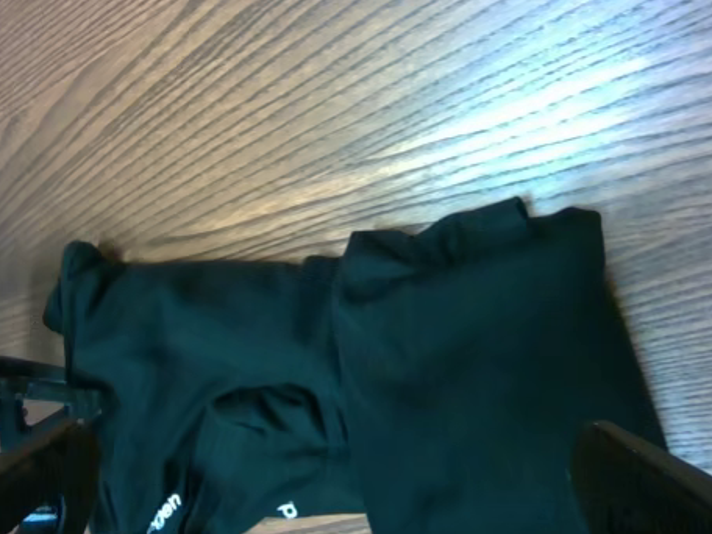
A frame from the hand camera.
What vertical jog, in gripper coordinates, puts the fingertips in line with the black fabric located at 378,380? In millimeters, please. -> down by 75
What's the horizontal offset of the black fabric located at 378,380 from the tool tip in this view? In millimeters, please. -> right by 19
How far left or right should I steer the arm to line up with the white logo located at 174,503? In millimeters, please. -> left by 93
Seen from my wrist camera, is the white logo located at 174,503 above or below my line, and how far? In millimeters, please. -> down by 176
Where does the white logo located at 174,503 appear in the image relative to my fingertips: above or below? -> below
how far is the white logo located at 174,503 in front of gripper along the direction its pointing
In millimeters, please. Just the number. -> 133
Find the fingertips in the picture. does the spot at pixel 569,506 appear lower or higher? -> lower
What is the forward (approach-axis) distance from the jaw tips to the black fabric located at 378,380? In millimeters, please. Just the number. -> 116
